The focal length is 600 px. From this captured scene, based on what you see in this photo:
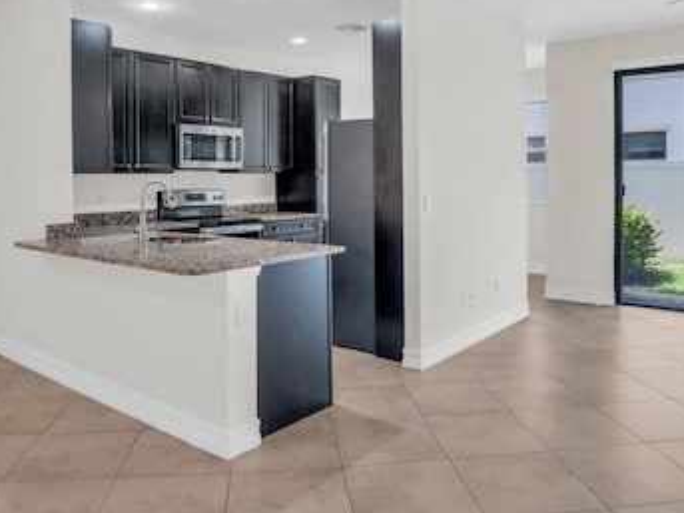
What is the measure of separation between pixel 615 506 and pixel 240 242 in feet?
7.58

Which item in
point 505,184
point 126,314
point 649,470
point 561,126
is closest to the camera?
point 649,470

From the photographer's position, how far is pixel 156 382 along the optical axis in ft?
10.7

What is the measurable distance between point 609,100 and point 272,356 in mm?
4494

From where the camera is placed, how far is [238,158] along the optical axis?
18.8ft

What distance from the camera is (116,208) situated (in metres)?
5.26

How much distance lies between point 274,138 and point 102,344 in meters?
3.17

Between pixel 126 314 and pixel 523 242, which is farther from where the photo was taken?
pixel 523 242

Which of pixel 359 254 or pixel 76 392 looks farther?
pixel 359 254

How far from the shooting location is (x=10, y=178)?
13.8 feet

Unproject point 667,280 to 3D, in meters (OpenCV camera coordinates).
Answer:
(3.15, 0.21, 5.89)

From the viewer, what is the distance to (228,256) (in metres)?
3.03

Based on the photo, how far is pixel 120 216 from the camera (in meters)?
5.24

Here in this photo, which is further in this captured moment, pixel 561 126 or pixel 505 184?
pixel 561 126

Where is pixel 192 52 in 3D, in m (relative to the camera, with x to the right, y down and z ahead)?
(-1.46, -1.99, 5.67)

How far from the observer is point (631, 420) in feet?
10.8

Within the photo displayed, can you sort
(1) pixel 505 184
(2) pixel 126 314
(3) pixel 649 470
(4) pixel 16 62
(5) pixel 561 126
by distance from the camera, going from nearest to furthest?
(3) pixel 649 470
(2) pixel 126 314
(4) pixel 16 62
(1) pixel 505 184
(5) pixel 561 126

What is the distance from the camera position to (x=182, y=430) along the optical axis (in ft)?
10.2

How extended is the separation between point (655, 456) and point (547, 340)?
76.7 inches

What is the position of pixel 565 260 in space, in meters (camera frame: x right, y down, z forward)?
(2.29, 0.02, 6.22)

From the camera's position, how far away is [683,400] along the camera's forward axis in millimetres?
3560

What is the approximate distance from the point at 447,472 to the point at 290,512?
0.73 metres

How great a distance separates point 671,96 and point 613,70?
577 mm
